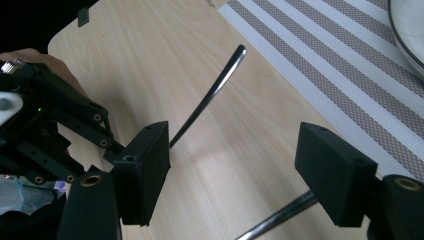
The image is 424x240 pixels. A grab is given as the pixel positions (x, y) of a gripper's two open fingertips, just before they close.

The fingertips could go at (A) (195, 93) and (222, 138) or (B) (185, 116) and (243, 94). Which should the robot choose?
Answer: A

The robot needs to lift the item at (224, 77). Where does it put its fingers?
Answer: [[205, 87], [223, 124]]

